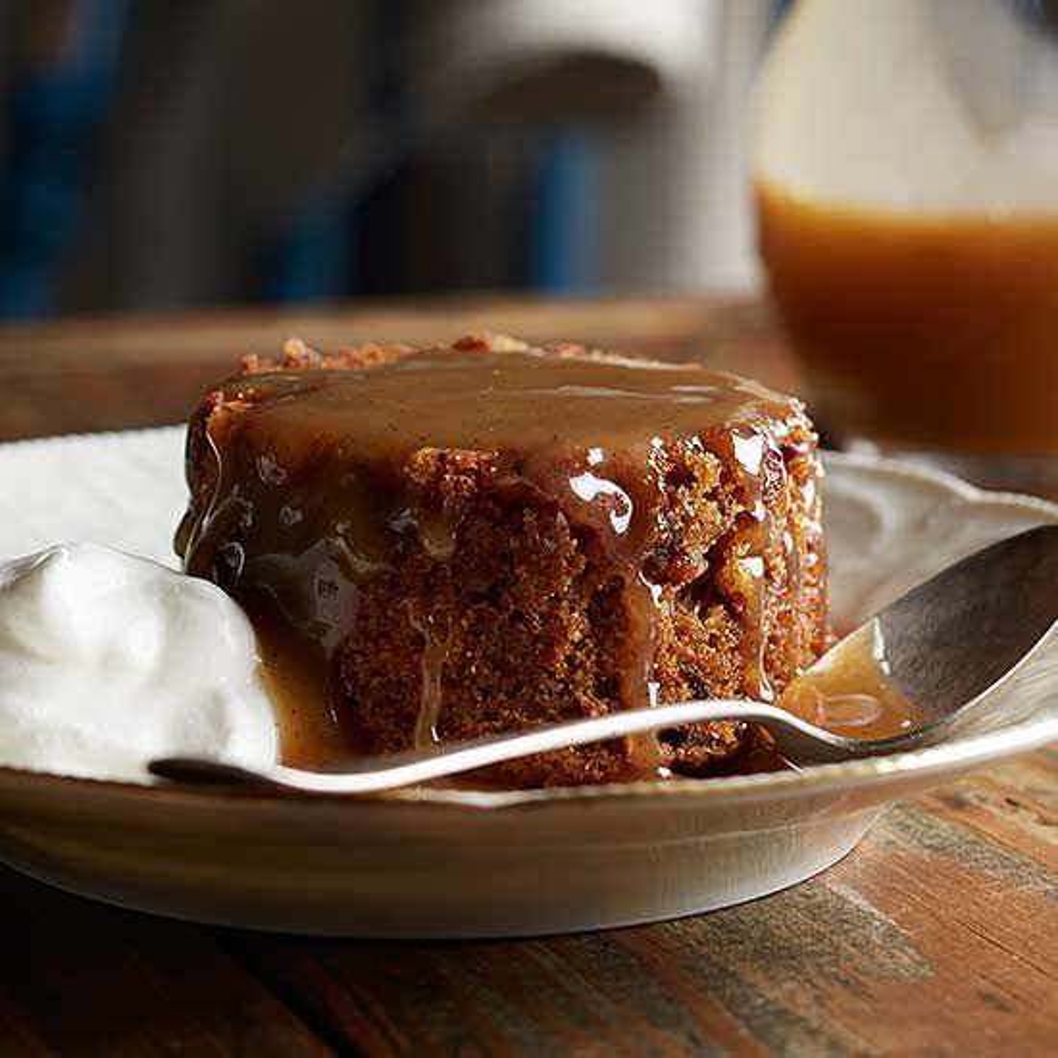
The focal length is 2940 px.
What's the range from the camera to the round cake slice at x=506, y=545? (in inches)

Roughly 13.8 inches

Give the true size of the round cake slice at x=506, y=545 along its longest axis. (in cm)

Roughly 7.8 centimetres

